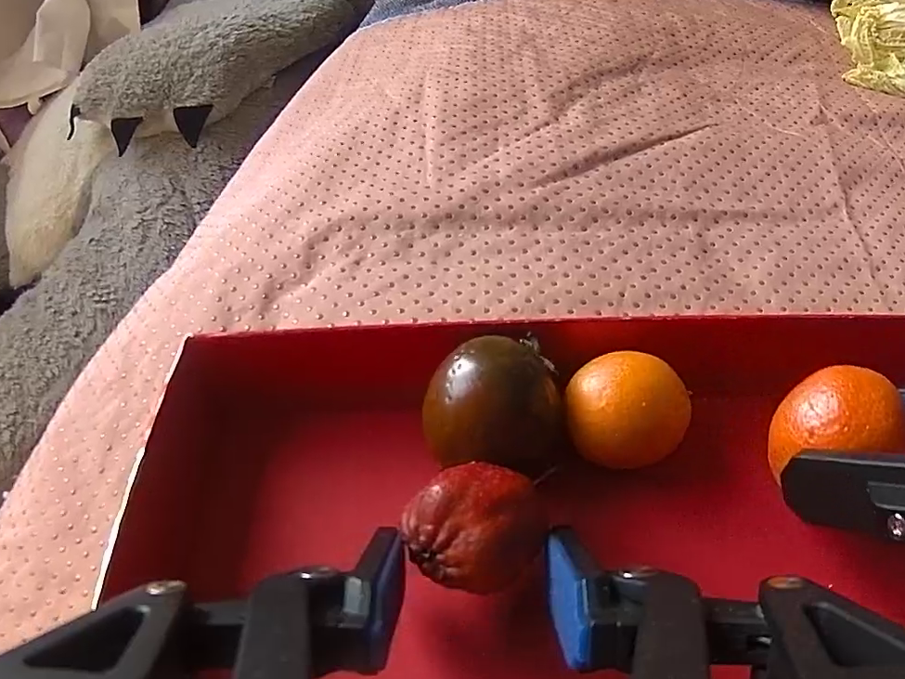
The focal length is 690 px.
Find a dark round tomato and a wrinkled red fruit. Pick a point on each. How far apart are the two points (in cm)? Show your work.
Dark round tomato: at (493, 398), depth ≈ 17.6 cm
Wrinkled red fruit: at (474, 526), depth ≈ 14.6 cm
Difference in the image plane ≈ 2.7 cm
Depth difference = 17.6 − 14.6 = 3.0 cm
Total distance = √(difference in the image plane² + depth difference²) = √(2.7² + 3.0²) = 4.0 cm
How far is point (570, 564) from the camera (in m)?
0.12
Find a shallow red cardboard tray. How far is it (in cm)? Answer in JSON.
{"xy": [275, 454], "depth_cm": 20.3}
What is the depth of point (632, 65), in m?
0.36
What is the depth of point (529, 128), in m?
0.32
